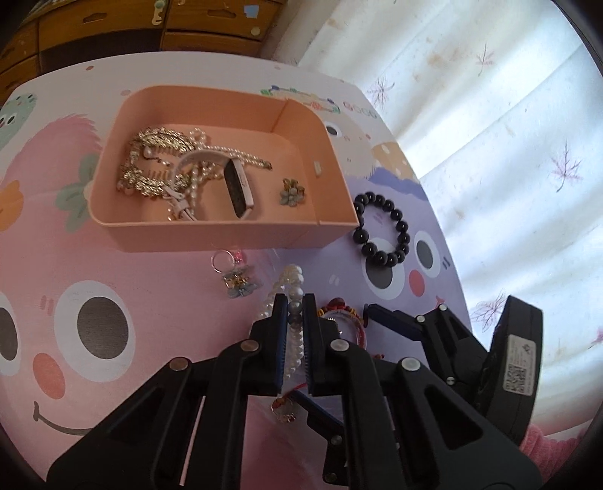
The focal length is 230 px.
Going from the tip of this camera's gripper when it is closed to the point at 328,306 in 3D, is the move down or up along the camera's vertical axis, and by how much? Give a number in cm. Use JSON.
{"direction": "down", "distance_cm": 2.1}

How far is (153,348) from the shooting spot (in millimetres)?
117

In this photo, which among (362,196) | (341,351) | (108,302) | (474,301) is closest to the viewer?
(341,351)

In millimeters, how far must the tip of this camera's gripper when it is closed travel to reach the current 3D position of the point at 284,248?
65

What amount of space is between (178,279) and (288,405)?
12.1 cm

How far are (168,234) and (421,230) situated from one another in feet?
1.01

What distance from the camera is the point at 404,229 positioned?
25.8cm

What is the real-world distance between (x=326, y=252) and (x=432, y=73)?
348 mm

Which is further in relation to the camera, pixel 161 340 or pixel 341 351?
pixel 161 340

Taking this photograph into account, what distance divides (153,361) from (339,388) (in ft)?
0.40

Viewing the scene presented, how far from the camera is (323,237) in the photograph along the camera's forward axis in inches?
7.03

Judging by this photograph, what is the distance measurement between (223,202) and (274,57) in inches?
24.96

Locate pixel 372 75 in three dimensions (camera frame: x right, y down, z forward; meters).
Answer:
(0.161, -0.338, 0.380)

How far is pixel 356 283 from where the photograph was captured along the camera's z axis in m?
0.21

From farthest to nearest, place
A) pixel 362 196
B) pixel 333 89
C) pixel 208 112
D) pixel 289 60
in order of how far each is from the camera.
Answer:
pixel 289 60, pixel 333 89, pixel 362 196, pixel 208 112

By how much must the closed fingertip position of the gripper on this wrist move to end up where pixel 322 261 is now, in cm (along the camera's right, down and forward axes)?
(2.3, -1.4, 7.0)

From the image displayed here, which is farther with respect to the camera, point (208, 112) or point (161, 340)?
point (208, 112)

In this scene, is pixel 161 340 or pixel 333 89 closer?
pixel 161 340

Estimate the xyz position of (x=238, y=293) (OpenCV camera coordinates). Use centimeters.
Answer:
(-4.1, 4.0, 15.8)

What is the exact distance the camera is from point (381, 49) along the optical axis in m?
0.34

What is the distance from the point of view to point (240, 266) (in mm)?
166

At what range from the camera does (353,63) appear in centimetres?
39.4

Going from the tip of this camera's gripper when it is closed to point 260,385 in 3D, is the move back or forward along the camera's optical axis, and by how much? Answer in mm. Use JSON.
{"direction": "back", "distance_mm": 70}

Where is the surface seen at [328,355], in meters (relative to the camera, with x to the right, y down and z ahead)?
(0.011, 0.040, 0.072)

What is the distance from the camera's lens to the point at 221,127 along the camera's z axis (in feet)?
0.67

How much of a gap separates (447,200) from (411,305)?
0.19 meters

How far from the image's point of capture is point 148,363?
0.11 m
